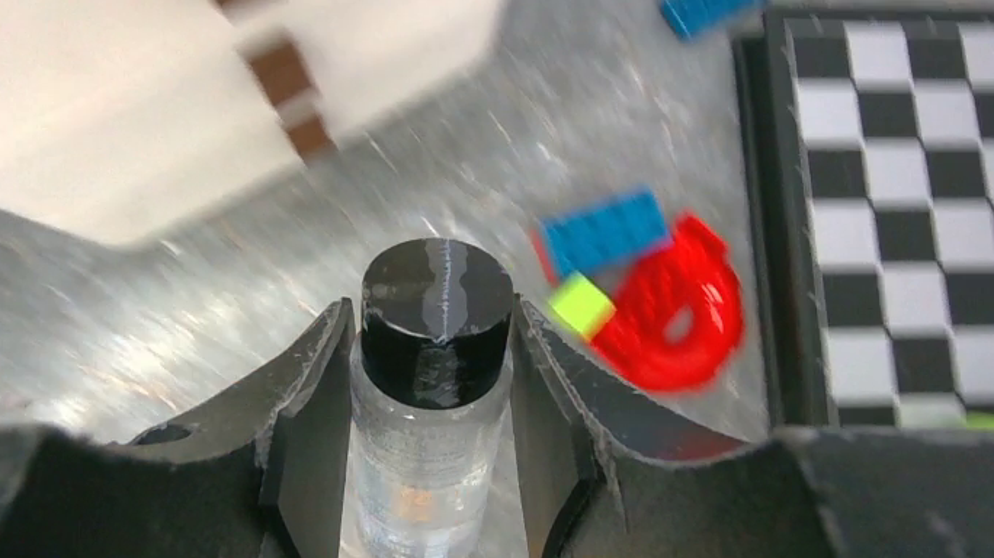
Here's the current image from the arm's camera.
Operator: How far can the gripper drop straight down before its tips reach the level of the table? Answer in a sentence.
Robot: I'd estimate 21.4 centimetres.
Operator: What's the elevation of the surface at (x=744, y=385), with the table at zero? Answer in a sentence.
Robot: It's 0.0 centimetres up.
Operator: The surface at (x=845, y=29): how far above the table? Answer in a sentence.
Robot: Its height is 3.8 centimetres.
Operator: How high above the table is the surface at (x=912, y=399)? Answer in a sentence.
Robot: Its height is 3.8 centimetres.
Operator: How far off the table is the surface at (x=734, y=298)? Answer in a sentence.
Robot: It's 1.7 centimetres up.
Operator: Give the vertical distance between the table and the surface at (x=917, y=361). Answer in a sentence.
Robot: It's 3.8 centimetres up.
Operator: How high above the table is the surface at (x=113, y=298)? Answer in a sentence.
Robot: Its height is 0.0 centimetres.
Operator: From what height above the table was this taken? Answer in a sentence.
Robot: It's 36.4 centimetres up.
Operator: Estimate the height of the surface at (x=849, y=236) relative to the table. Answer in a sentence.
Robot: Its height is 3.7 centimetres.
